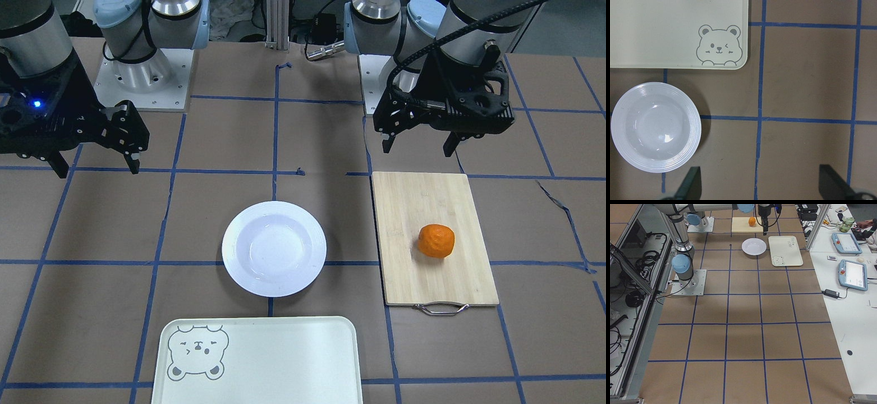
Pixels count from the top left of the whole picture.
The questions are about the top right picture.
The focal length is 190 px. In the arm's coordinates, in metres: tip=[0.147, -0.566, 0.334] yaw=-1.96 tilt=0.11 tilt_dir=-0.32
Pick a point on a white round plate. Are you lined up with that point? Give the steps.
White round plate: at (622, 125)
Where the gripper would land: (751, 123)
Gap right in the image ≈ -0.319 m
Gap up in the image ≈ 0.006 m
Image right, in the arm's axes = (cos(yaw), sin(yaw)) = (cos(-1.96), sin(-1.96)) = (-0.379, -0.925)
Image up, in the arm's axes = (-sin(yaw), cos(yaw)) = (0.925, -0.379)
Move = gap right × image right + gap up × image up = -0.319 × (-0.379, -0.925) + 0.006 × (0.925, -0.379) = (0.126, 0.293) m
Goal = tip + move = (0.147, -0.566) + (0.126, 0.293) = (0.273, -0.273) m
Length of the move = √(0.126² + 0.293²) = 0.319 m
Lined up (within 0.02 m)? 0.319 ≥ 0.02, so no
